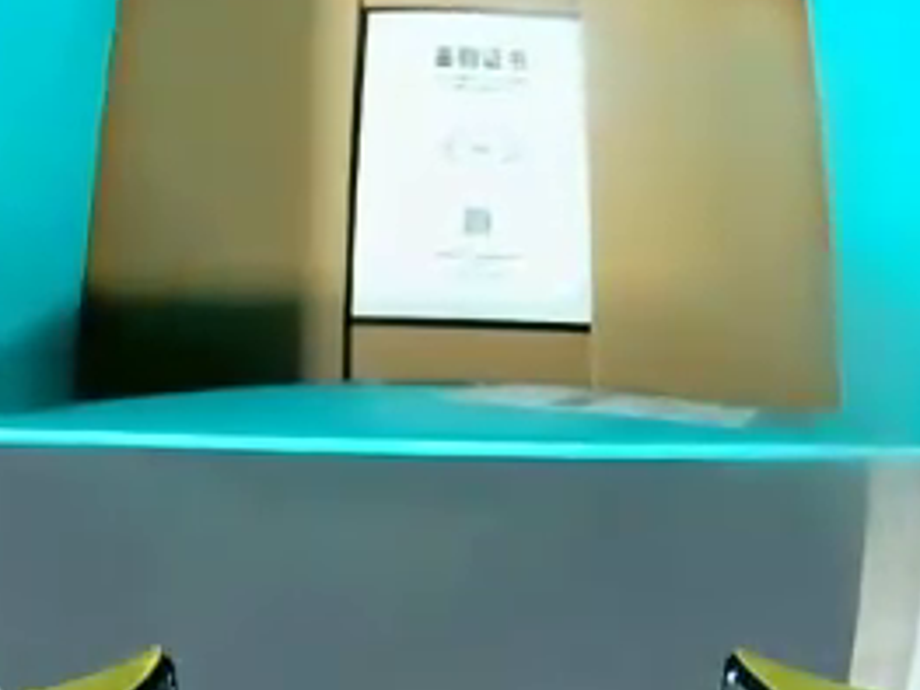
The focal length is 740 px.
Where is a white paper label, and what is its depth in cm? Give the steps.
Position in the image: (470, 211)
Endpoints: (359, 163), (586, 170)
Apparent size = √((586 − 359)² + (170 − 163)²) = 227 px
Real size ≈ 11.2 cm
Depth = focal length × real size / apparent size = 740 × 11.2 / 227 = 36.5 cm
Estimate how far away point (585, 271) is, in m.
0.349
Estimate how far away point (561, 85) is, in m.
0.347
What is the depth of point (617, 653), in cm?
35.3
